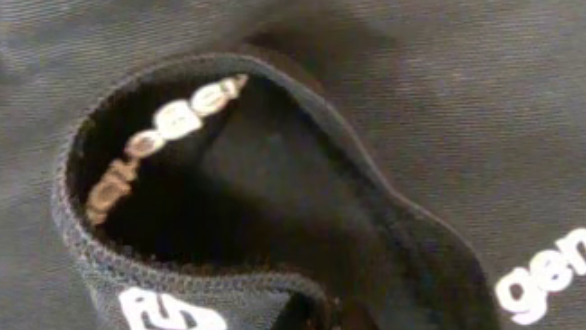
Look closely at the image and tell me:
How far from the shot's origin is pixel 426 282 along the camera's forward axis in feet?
0.417

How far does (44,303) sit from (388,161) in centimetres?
8.0

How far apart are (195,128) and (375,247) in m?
0.046

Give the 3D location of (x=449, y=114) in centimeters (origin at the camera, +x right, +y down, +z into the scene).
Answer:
(3.5, -1.1, 12.8)

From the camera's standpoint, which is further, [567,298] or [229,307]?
[567,298]

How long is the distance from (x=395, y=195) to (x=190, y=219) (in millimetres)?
44

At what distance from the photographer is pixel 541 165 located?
0.127 meters

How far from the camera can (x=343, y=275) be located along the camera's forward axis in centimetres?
12.8

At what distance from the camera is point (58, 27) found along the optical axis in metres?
0.124

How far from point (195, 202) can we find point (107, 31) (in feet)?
0.134

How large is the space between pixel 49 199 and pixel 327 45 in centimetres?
6.8

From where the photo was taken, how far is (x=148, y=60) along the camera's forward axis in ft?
0.414

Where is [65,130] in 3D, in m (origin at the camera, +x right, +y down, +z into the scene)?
(-0.048, -0.008, 0.127)

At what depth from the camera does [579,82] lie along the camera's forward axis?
0.125 meters

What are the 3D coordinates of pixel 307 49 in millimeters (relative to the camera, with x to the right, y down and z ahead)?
(3, -25, 126)

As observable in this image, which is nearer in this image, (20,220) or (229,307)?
(229,307)

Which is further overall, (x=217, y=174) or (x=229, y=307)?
(x=217, y=174)

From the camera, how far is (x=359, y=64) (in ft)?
0.415

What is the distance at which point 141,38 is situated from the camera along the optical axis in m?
0.125

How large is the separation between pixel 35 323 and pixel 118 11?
0.226ft

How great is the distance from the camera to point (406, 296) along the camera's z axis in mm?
128
